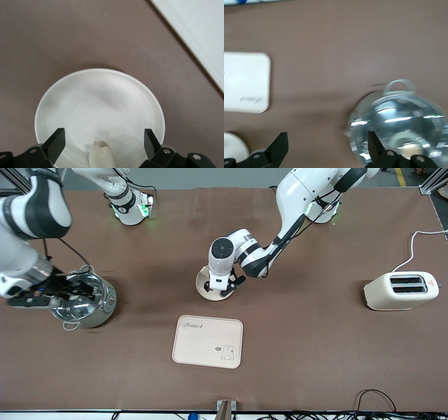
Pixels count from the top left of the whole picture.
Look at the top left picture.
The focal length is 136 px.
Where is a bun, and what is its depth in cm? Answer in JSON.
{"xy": [101, 156], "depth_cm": 21.8}
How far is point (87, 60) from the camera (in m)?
0.203
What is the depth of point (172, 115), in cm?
22.7
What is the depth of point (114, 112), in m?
0.224
